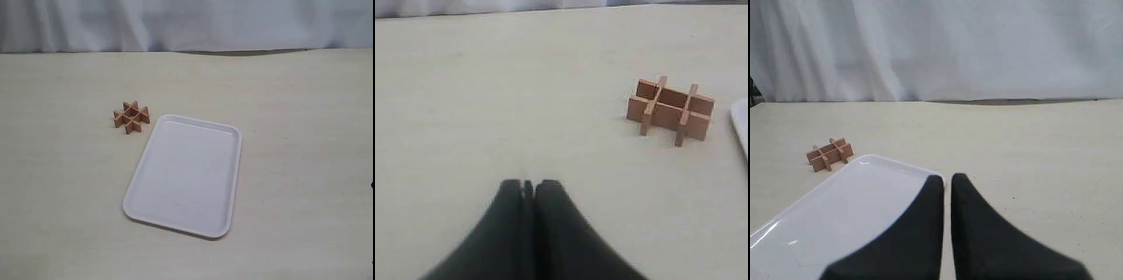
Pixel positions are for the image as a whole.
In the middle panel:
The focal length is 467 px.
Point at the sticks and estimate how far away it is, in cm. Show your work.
Location: (668, 116)
Endpoints: (629, 97), (709, 121)
Size in the image = √((709 - 629)² + (121 - 97)²) = 84 px
Physical size ≈ 7.6 cm
Distance = focal length × physical size / size in the image = 467 × 7.6 / 84 = 42.3 cm
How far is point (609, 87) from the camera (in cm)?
49.9
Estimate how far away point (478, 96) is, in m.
0.482
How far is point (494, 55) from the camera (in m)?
0.555
